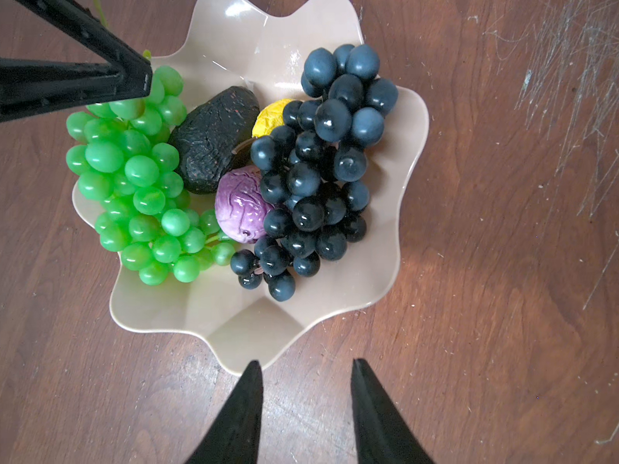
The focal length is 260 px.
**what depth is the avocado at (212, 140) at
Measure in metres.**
0.191 m

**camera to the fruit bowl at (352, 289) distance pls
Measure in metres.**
0.160 m

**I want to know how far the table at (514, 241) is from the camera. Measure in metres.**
0.198 m

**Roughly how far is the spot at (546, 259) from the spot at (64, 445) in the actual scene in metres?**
0.456 m

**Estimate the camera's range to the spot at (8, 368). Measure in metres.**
0.280 m

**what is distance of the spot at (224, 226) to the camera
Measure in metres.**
0.192 m

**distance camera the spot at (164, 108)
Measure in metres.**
0.179 m

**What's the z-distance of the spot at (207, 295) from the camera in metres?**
0.205 m

